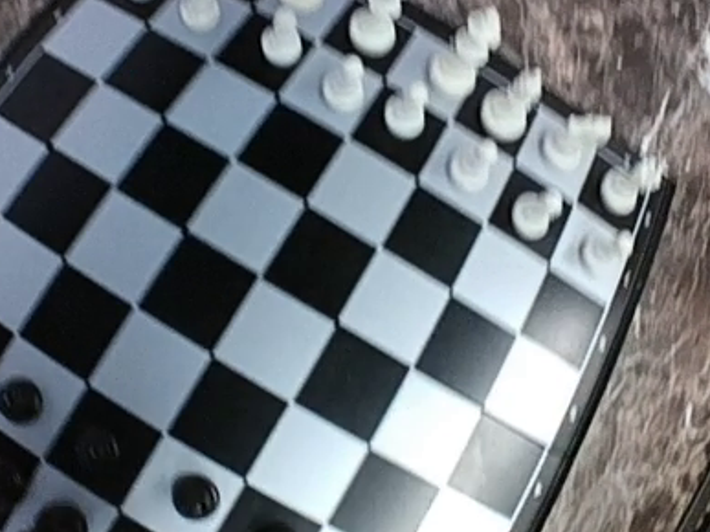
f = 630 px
more distant: pixel x=57, y=382 or pixel x=701, y=488 - Pixel x=701, y=488.
camera distance pixel x=617, y=446 minus pixel x=340, y=426 - 4 cm.
nearer to lens (pixel x=345, y=450 / pixel x=676, y=505) - Pixel x=345, y=450.
pixel x=13, y=204 camera depth - 21 cm.
Euclidean distance pixel x=617, y=446 to pixel x=340, y=426 - 13 cm.
